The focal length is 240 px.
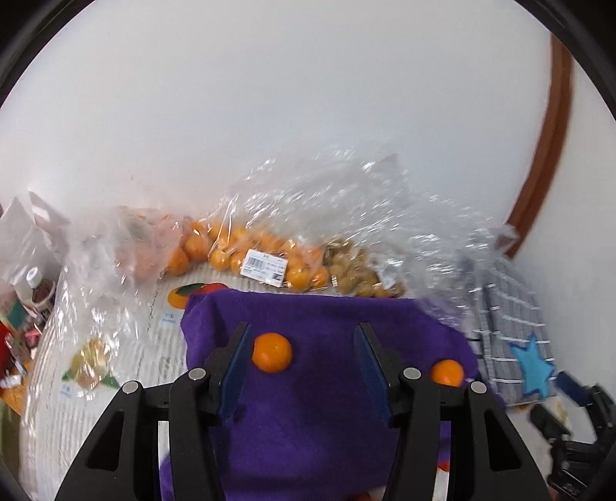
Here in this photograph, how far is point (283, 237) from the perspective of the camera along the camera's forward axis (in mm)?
330

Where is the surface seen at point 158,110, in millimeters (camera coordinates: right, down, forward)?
(-213, -230, 241)

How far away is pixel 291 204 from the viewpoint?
0.326m

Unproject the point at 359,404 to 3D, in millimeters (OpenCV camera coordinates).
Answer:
(56, 141, 211)

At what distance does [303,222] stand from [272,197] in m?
0.057

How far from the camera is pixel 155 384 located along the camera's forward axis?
18.1cm

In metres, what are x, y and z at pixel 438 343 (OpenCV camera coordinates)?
(0.184, 0.104, 0.277)

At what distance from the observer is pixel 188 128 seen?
273 millimetres

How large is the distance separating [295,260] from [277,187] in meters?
0.104

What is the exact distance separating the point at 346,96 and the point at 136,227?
0.338 metres

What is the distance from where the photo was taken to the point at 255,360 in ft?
0.697

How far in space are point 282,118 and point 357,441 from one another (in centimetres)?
40.7

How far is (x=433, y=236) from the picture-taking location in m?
0.308

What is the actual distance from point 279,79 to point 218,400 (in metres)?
0.357

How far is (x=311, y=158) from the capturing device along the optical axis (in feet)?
0.957

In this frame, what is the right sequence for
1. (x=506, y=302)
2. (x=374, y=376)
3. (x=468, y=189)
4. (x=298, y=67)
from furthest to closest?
(x=468, y=189) → (x=506, y=302) → (x=298, y=67) → (x=374, y=376)

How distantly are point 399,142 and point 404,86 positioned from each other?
0.102 metres

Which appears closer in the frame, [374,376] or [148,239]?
[374,376]

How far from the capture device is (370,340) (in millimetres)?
101

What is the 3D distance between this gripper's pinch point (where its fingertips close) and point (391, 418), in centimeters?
7.6

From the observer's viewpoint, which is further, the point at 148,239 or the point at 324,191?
the point at 324,191

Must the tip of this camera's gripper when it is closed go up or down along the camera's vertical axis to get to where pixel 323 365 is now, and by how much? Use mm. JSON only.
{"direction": "down", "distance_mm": 71}

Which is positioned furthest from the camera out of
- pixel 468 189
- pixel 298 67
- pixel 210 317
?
pixel 468 189

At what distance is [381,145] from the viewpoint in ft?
1.110

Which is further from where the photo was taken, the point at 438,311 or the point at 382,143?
the point at 382,143

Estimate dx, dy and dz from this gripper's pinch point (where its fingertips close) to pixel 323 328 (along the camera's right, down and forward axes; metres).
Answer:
(0.023, 0.037, 0.144)

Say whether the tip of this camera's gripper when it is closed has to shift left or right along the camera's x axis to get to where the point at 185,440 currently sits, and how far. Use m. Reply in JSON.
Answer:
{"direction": "left", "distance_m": 0.031}
